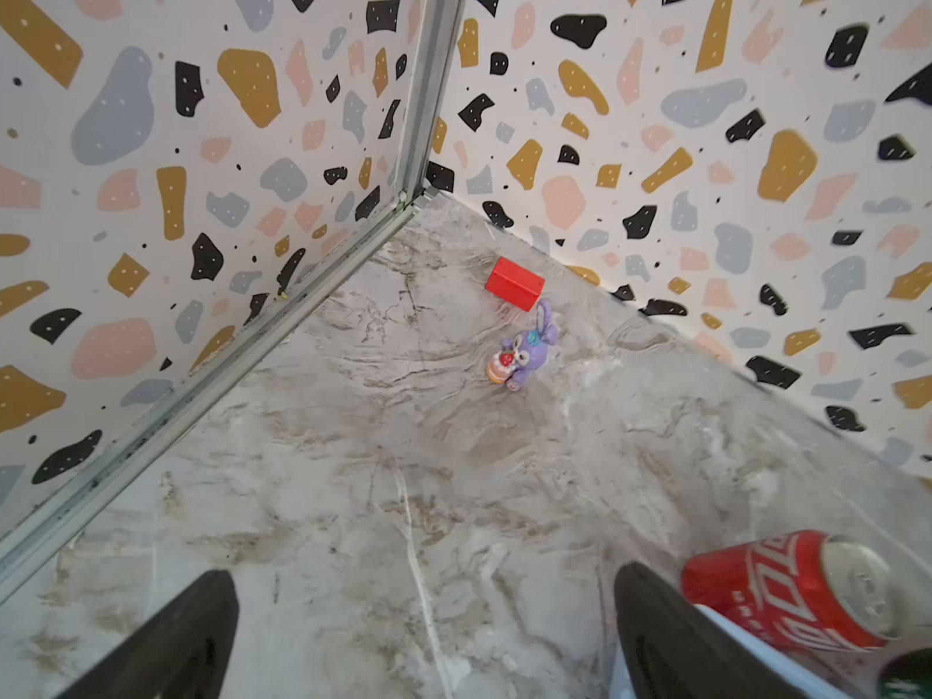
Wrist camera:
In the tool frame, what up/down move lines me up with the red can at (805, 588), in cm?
In the end effector's frame, the vertical correction needed to align with the red can at (805, 588) is 13.3 cm down.

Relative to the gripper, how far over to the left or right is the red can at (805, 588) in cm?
23.3 cm right to line up with the red can at (805, 588).

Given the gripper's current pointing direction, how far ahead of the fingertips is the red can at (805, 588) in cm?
Looks like 9.3 cm.

